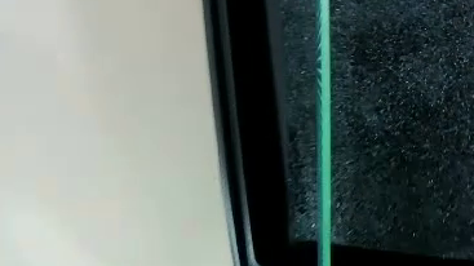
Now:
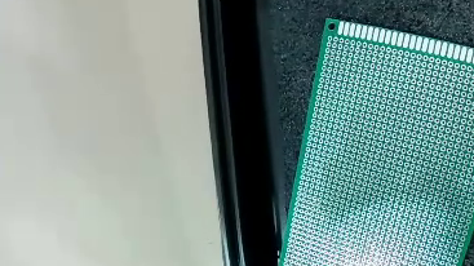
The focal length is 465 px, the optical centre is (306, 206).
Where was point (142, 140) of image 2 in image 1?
[136, 70]
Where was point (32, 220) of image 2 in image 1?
[26, 173]
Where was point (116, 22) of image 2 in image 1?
out of view
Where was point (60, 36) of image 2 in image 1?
out of view
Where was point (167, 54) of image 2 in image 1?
out of view
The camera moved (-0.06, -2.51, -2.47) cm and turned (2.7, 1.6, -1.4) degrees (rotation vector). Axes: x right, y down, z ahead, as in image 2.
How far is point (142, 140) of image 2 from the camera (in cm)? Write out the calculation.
Same point in image 1: (136, 70)
Lens distortion: too large to triangulate
Estimated depth ≈ 24.8 cm
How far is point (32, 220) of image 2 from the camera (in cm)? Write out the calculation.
Same point in image 1: (26, 173)
Lens distortion: too large to triangulate
Estimated depth ≈ 30.4 cm
